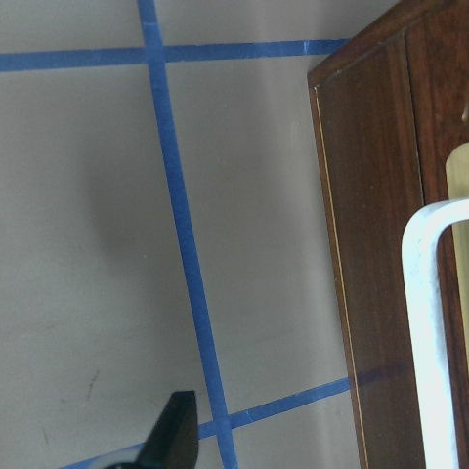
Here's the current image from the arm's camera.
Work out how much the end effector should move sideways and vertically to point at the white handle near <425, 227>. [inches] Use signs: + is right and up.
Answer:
(1.3, 2.4)
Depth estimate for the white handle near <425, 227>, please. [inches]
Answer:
6.4
